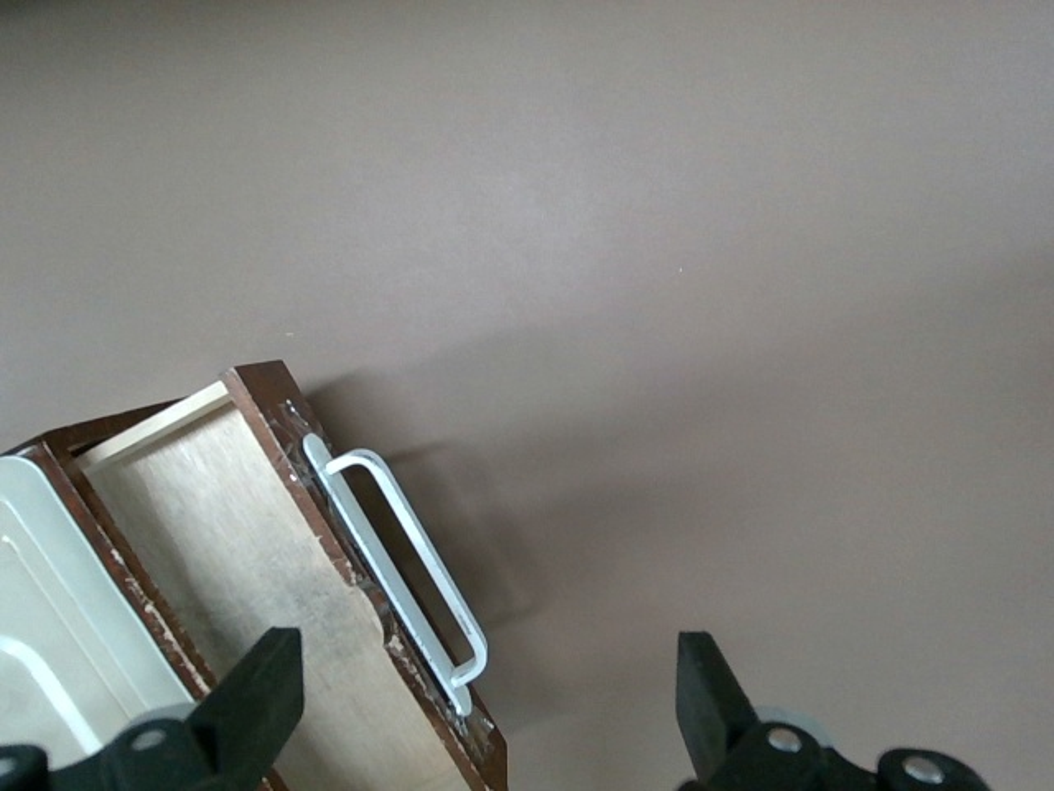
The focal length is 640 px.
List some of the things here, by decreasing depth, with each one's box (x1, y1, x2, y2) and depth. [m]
brown wooden drawer: [12, 361, 507, 791]; 0.407 m
white plastic tray: [0, 456, 191, 766]; 0.363 m

